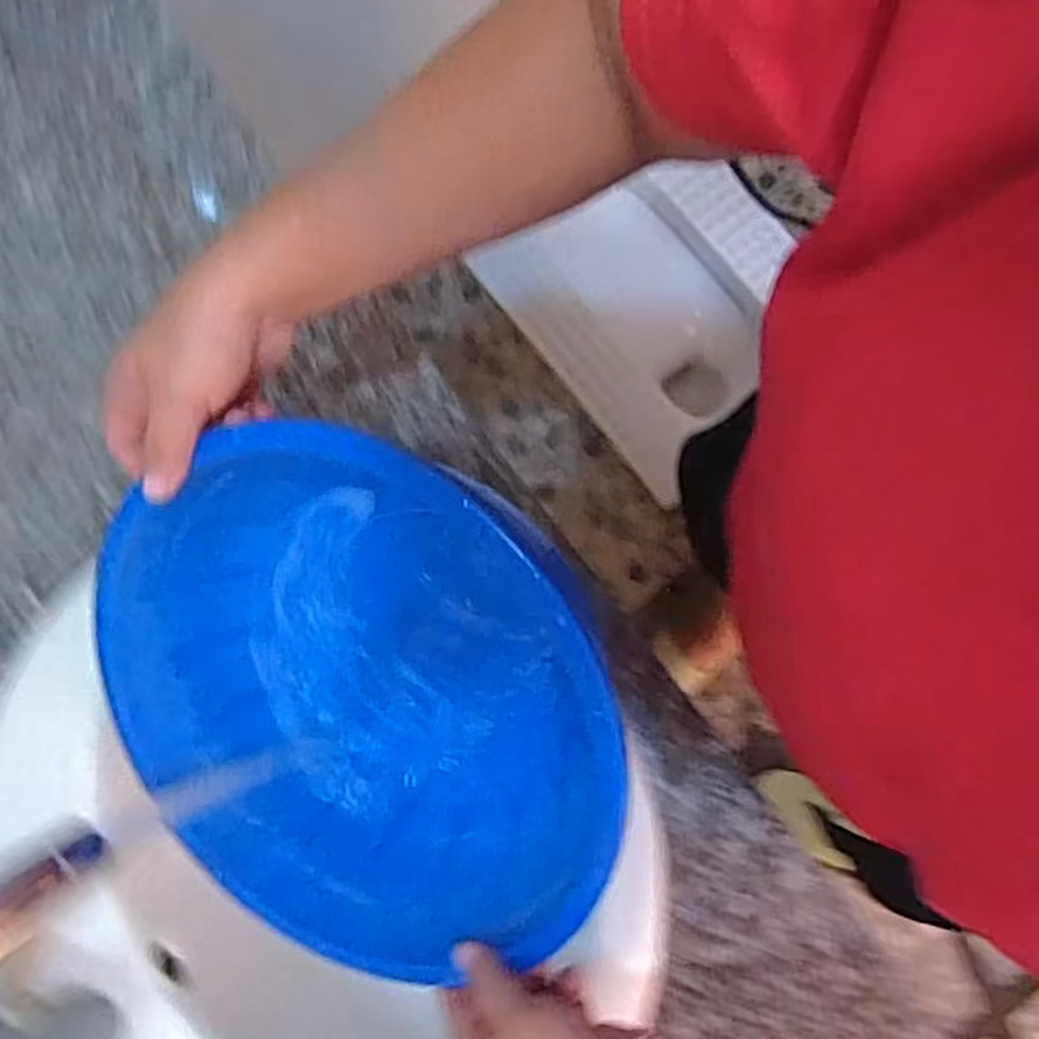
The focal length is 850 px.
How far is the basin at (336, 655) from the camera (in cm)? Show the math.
Endpoints: (360, 432), (360, 971)
Real span ≈ 31.8 cm
Span in pixels = 971 − 432 = 539 px
Distance from the camera = focal length × real span ÷ span in pixels = 850 × 31.8 ÷ 539 = 50.1 cm
